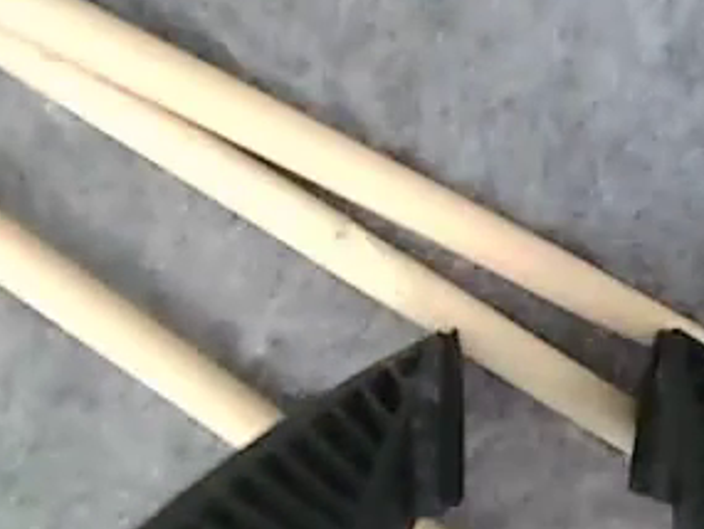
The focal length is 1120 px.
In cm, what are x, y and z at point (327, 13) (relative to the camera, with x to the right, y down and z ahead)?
(-0.3, -3.2, 14.4)

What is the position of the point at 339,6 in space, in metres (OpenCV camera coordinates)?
(-0.002, -0.033, 0.143)

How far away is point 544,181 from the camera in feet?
0.49

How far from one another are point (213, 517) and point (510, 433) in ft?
0.22

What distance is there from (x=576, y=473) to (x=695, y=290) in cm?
3.2

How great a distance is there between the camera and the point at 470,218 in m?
0.15

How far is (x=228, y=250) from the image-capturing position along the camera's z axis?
155mm

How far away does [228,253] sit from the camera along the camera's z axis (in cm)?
15.6

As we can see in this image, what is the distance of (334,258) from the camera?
15.0 cm

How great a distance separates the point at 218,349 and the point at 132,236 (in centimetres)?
2.0

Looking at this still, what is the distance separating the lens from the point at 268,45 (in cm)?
14.6

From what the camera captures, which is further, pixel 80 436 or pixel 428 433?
pixel 80 436

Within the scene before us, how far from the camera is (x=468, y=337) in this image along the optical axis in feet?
0.50

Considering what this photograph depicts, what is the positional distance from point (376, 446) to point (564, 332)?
5.0 cm

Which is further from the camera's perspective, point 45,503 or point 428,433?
point 45,503

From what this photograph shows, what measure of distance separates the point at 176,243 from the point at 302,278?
17 millimetres

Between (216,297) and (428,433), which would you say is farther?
(216,297)

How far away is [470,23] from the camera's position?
143mm

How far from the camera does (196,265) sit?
15.6 cm

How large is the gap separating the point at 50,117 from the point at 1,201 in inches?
0.53

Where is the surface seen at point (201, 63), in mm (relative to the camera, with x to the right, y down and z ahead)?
(-19, -26, 144)
